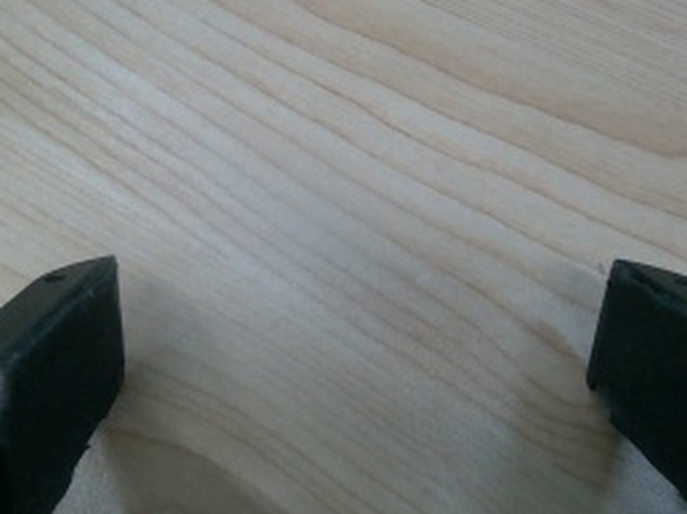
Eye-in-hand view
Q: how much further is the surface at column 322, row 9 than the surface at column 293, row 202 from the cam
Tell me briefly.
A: Close to 2.7 cm.
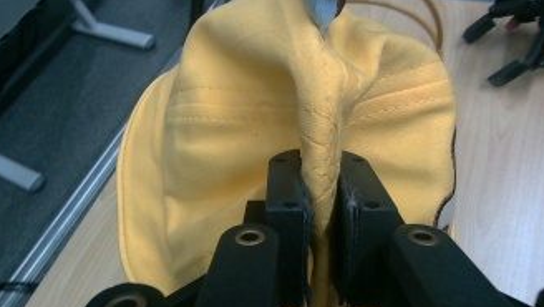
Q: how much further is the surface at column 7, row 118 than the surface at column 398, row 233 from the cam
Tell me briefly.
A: Close to 146.7 cm.
